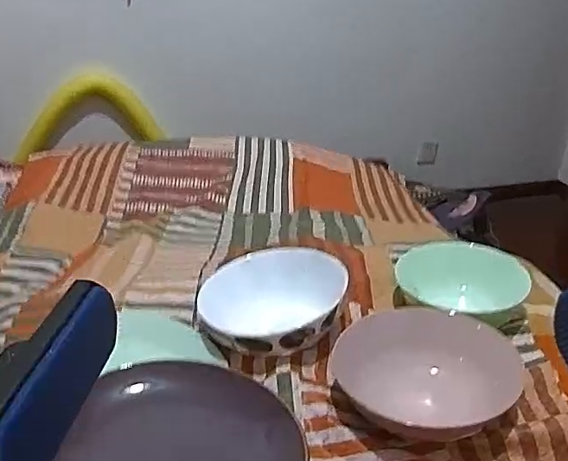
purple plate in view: Yes
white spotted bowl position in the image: column 272, row 298
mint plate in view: Yes
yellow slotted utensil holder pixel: Not found
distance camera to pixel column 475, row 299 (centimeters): 56.1
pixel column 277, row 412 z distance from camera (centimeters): 39.6
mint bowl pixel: column 462, row 278
